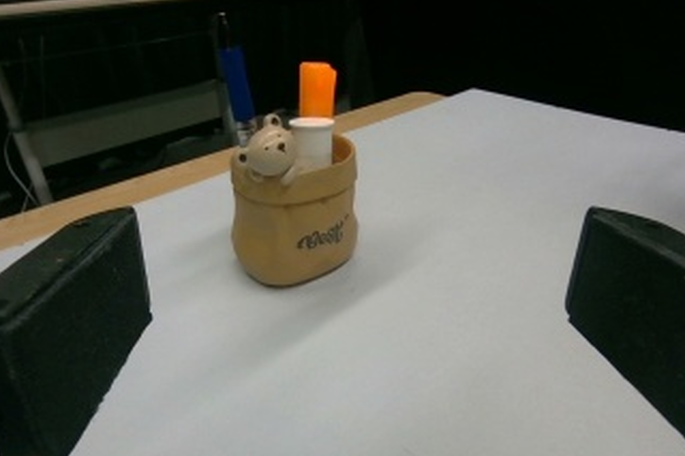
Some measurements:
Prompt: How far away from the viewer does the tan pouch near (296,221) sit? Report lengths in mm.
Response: Depth: 275 millimetres.

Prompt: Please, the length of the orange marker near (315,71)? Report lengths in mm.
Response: Roughly 32 millimetres.

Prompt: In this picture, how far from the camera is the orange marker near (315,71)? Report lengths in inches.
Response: 10.8 inches.

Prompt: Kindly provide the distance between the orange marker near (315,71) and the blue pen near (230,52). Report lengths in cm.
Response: The distance is about 6.0 centimetres.

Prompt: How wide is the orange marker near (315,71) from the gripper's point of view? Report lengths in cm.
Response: About 2.0 centimetres across.

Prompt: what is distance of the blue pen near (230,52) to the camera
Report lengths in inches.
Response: About 9.1 inches from the camera.

